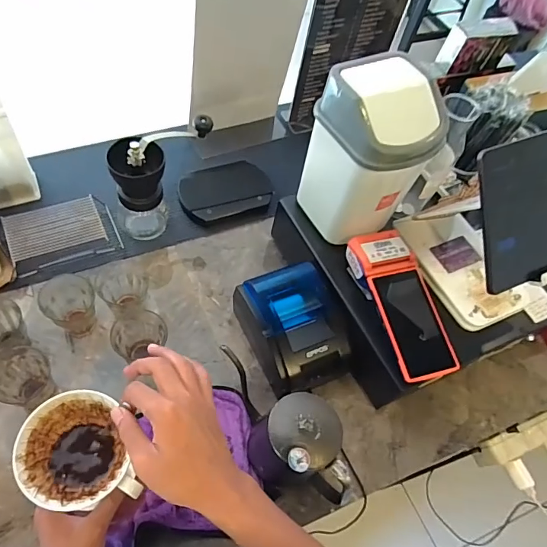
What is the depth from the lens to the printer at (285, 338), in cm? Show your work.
Edges: (266, 273), (322, 384)
Actual size across the view ≈ 18.9 cm
Size in pixels = sqrt((322 - 266)^2 + (384 - 273)^2) = 124 px
Focal length ≈ 430 px
Depth = focal length * actual size / size in pixels = 430 * 18.9 / 124 = 65.5 cm
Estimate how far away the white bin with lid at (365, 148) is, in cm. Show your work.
Edges: (374, 55), (374, 232)
Actual size across the view ≈ 24.6 cm
Size in pixels = 232 - 55 = 177 px
Depth = focal length * actual size / size in pixels = 430 * 24.6 / 177 = 59.8 cm
